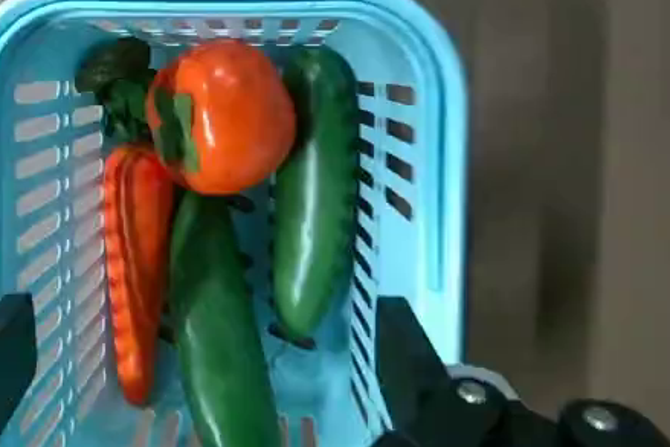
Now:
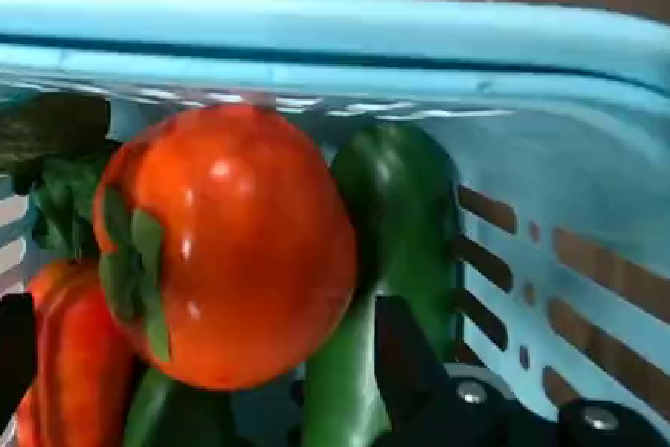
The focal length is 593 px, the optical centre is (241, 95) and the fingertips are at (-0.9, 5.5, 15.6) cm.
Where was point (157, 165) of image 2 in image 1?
[185, 72]
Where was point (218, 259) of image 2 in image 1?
[221, 117]
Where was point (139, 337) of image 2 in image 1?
[179, 171]
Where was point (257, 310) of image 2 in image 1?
[242, 141]
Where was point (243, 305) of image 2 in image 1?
[235, 139]
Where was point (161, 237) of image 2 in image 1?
[191, 107]
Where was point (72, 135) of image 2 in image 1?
[131, 66]
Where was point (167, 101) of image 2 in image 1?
[187, 38]
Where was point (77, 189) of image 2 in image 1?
[131, 101]
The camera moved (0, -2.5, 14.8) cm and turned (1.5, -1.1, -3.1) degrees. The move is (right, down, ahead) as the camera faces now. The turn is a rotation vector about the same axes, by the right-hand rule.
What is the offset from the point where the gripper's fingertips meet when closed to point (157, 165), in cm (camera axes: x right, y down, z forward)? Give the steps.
In image 1: (185, 72)
Lens distortion: small
With the camera's turn undone = (185, 72) rotated by (-1.5, 1.1, 3.1) degrees = (197, 85)
Shift in y = 85 − 165 = -80 px
Pixels from centre = 85 − 95 = -10 px
Depth = (focal length × move down − pixels from centre × move ahead) / shift = (593 × (-2.5) − (-10) × 14.8) / (-80) = (-1482.5 − (-148)) / (-80) = -1334.5 / (-80) = 16.7 cm
Right of the camera = (x − centre x) × depth / focal length = (157 − 241) × 16.7 / 593 = -2.4 cm
Down from the camera = (y − centre y) × depth / focal length = (165 − 95) × 16.7 / 593 = 2.0 cm
Offset = (right, down, depth) − fingertips = (-2.4, 2.0, 16.7) − (-0.9, 5.5, 15.6) = (-1.5, -3.5, 1.1) cm
If I closed now, would that point be between the fingertips? no
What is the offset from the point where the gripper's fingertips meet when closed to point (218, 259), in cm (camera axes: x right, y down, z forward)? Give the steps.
In image 1: (221, 117)
Lens distortion: small
With the camera's turn undone = (221, 117) rotated by (-1.5, 1.1, 3.1) degrees = (231, 132)
Shift in y = 132 − 259 = -127 px
Pixels from centre = 132 − 95 = 37 px
Depth = (focal length × move down − pixels from centre × move ahead) / shift = (593 × (-2.5) − 37 × 14.8) / (-127) = (-1482.5 − 547.6) / (-127) = -2030.1 / (-127) = 16.0 cm
Right of the camera = (x − centre x) × depth / focal length = (218 − 241) × 16.0 / 593 = -0.6 cm
Down from the camera = (y − centre y) × depth / focal length = (259 − 95) × 16.0 / 593 = 4.4 cm
Offset = (right, down, depth) − fingertips = (-0.6, 4.4, 16.0) − (-0.9, 5.5, 15.6) = (0.3, -1.1, 0.4) cm
If I closed now, would that point be between the fingertips? maybe
